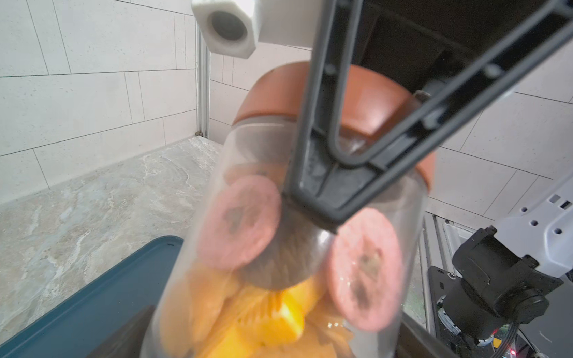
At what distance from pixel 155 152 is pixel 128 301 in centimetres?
41.5

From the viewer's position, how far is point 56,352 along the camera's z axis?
227mm

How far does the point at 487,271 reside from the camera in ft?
1.003

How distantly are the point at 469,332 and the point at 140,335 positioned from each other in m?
0.427

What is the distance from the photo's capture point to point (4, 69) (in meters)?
0.347

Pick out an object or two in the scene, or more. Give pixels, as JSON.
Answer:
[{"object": "jar", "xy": [265, 136]}]

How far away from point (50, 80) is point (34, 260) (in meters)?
0.314

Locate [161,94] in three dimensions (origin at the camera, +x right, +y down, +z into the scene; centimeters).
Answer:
(-35.4, -22.3, 62.3)

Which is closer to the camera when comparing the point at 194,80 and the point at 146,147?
the point at 146,147

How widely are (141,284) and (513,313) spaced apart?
0.472 meters

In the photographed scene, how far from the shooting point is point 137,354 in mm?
68

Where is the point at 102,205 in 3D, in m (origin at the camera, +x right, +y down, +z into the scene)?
(-0.352, 0.048, 0.412)

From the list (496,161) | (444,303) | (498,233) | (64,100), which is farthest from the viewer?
(496,161)

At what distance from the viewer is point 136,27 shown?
20.26 inches

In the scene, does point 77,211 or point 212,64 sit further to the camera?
point 212,64

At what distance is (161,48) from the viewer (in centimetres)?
58.4

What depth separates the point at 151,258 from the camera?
345 mm

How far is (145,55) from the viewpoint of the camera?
0.550m
